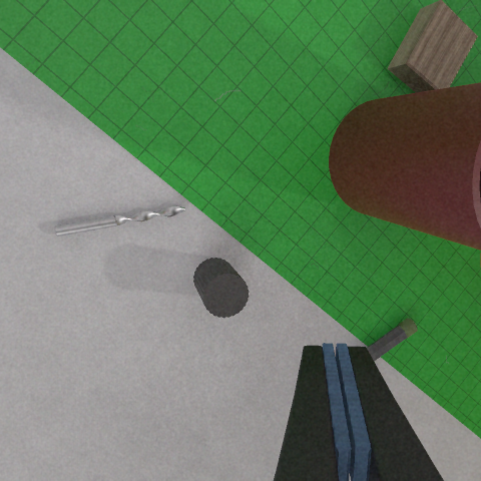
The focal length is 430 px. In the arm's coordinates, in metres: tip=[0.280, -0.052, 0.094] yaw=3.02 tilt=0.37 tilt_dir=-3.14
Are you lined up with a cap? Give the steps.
Cap: at (220, 288)
Spot straight below the gripper: (213, 234)
Error right in the picture: about -0.003 m
Error up in the picture: about -0.019 m
Picture right, in the arm's axes = (cos(yaw), sin(yaw)) = (cos(3.02), sin(3.02)) = (-0.993, 0.121)
Picture up, in the arm's axes = (-sin(yaw), cos(yaw)) = (-0.121, -0.993)
Move = error right * picture right + error up * picture up = -0.003 * (-0.993, 0.121) + (-0.019) * (-0.121, -0.993) = (0.005, 0.019) m
Goal = tip + move = (0.280, -0.052) + (0.005, 0.019) = (0.285, -0.033) m
Distance to move = sqrt(0.005^2 + 0.019^2) = 0.01965 m
Lined up (within 0.02 m)? 0.01965 < 0.02, so yes
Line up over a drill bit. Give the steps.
Drill bit: at (113, 220)
Spot straight below the gripper: (213, 234)
Error right in the picture: about -0.049 m
Error up in the picture: about 0.011 m
Picture right, in the arm's axes = (cos(yaw), sin(yaw)) = (cos(3.02), sin(3.02)) = (-0.993, 0.121)
Picture up, in the arm's axes = (-sin(yaw), cos(yaw)) = (-0.121, -0.993)
Move = error right * picture right + error up * picture up = -0.049 * (-0.993, 0.121) + 0.011 * (-0.121, -0.993) = (0.047, -0.017) m
Goal = tip + move = (0.280, -0.052) + (0.047, -0.017) = (0.327, -0.069) m
Distance to move = sqrt(0.047^2 + (-0.017)^2) = 0.050 m
Lined up before moving (within 0.02 m)? 0.050 >= 0.02, so no
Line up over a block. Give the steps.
Block: at (433, 49)
Spot straight below the gripper: (213, 234)
Error right in the picture: about 0.115 m
Error up in the picture: about 0.098 m
Picture right, in the arm's axes = (cos(yaw), sin(yaw)) = (cos(3.02), sin(3.02)) = (-0.993, 0.121)
Picture up, in the arm's axes = (-sin(yaw), cos(yaw)) = (-0.121, -0.993)
Move = error right * picture right + error up * picture up = 0.115 * (-0.993, 0.121) + 0.098 * (-0.121, -0.993) = (-0.126, -0.083) m
Goal = tip + move = (0.280, -0.052) + (-0.126, -0.083) = (0.154, -0.135) m
Distance to move = sqrt((-0.126)^2 + (-0.083)^2) = 0.151 m
Lined up before moving (within 0.02 m)? 0.151 >= 0.02, so no
